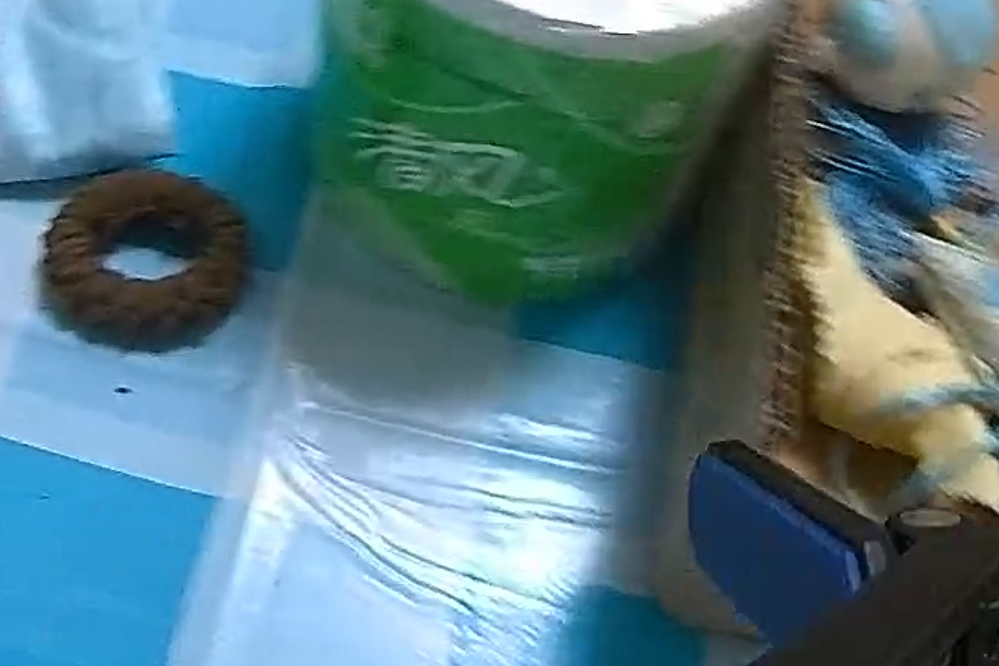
When the brown scrunchie at (143,206) is dragged toward the photo's centre, which side of it leads, left or right?
=> right
Turning the picture 90 degrees clockwise into portrait, which half would hold the brown scrunchie at (143,206), the bottom or top?
=> top
